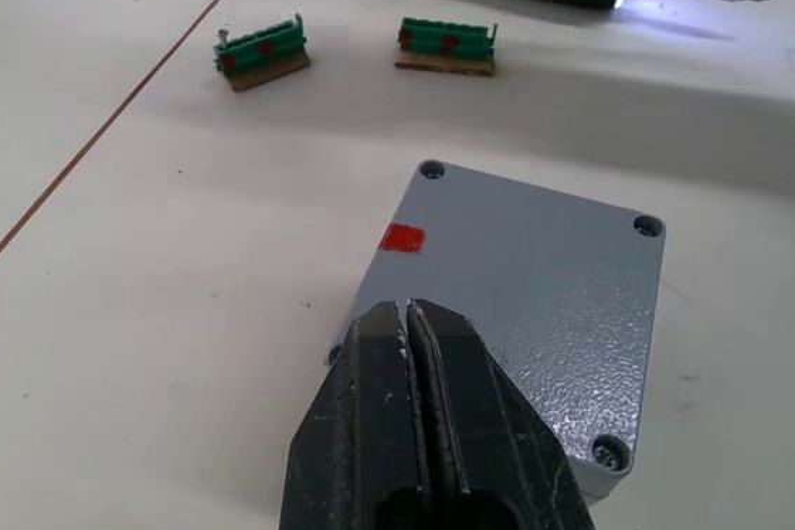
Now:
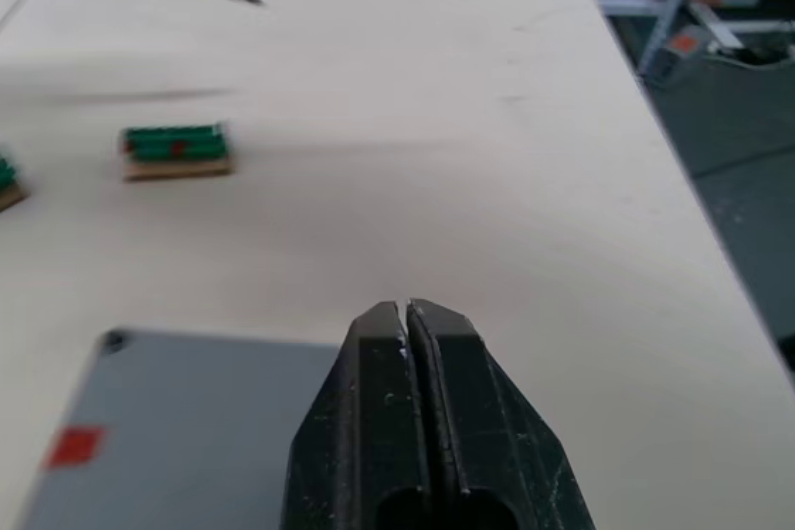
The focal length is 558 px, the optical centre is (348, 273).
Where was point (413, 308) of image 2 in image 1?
on the gripper
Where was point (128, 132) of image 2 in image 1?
[405, 21]
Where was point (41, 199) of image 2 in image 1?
[321, 70]
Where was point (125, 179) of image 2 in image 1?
[395, 65]
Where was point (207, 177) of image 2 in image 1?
[470, 76]
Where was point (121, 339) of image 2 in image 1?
[436, 170]
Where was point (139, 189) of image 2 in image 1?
[409, 76]
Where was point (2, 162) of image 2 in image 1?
[299, 30]
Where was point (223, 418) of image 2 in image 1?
[529, 247]
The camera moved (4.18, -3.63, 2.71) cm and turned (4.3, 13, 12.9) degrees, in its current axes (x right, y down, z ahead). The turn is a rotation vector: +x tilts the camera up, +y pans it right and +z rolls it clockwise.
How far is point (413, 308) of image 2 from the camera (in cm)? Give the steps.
Match in image 1: it moves with the camera, so can't triangulate
Depth ≈ 8.4 cm
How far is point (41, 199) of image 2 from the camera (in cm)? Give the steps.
Match in image 1: (321, 70)
Lens distortion: small
Corrected for the turn = (321, 70) rotated by (-4.3, -13, -12.9) degrees = (152, 134)
Disparity in x = 152 − 41 = 111 px
Pixels from centre = 152 − 348 = -196 px
Depth = (focal length × move right − pixels from centre × move ahead) ÷ disparity = (558 × 4.18 − (-196) × 2.71) ÷ 111 = (2332.44 − (-531.16)) ÷ 111 = 2863.6 ÷ 111 = 25.8 cm
